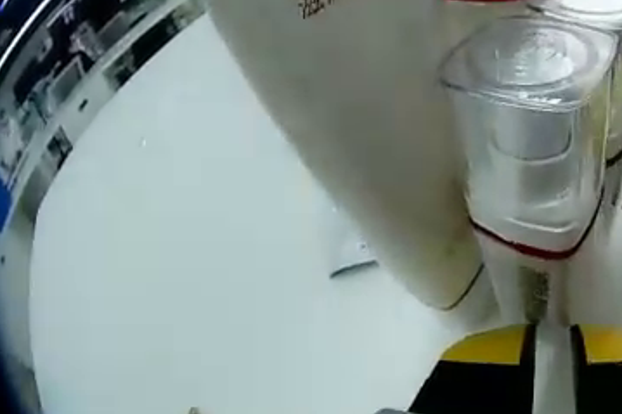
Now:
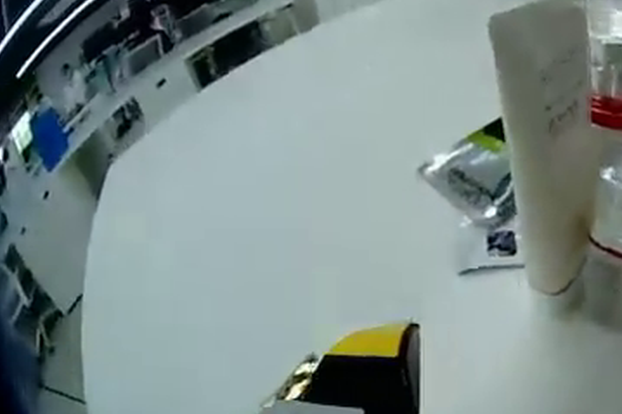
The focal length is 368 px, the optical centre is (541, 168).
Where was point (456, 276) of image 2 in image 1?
[328, 278]
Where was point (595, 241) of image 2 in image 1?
[479, 225]
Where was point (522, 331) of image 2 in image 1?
[420, 357]
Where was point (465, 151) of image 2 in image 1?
hidden
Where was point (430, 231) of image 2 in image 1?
[298, 219]
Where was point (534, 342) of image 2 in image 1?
hidden
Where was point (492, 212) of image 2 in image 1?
hidden
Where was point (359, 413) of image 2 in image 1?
on the gripper
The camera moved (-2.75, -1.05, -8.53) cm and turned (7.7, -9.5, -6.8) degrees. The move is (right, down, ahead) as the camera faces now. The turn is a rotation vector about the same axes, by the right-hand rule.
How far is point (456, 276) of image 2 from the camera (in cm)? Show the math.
Same point in image 1: (328, 278)
Lens distortion: too large to triangulate
Depth ≈ 25.1 cm
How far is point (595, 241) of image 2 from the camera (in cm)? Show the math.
Same point in image 1: (479, 225)
Lens distortion: small
Corrected for the turn = (479, 225) rotated by (-7.7, 9.5, 6.8) degrees = (530, 271)
Shift in x = 530 − 595 = -65 px
Pixels from centre = 530 − 541 = -11 px
Depth = (focal length × move right − pixels from centre × move ahead) ÷ shift = (368 × (-2.75) − (-11) × (-8.53)) ÷ (-65) = (-1012 − 93.83) ÷ (-65) = -1105.83 ÷ (-65) = 17.0 cm
